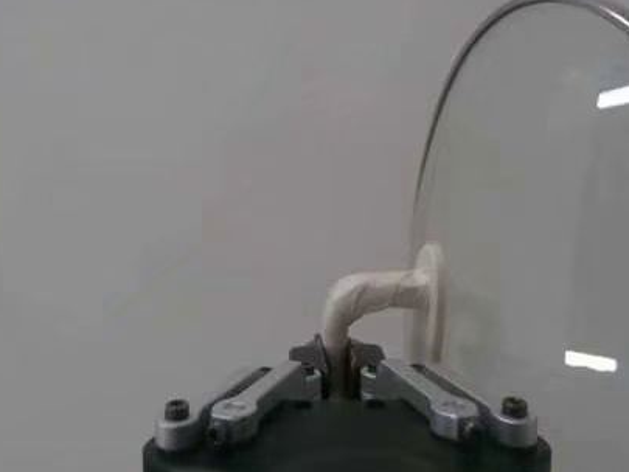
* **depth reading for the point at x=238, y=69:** 0.580 m
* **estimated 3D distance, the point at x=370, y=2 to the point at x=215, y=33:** 0.180 m
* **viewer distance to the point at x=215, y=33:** 0.590 m
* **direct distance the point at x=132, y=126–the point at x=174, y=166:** 0.081 m
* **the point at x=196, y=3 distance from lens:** 0.603 m
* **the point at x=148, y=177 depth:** 0.577 m
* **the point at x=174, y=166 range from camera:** 0.572 m
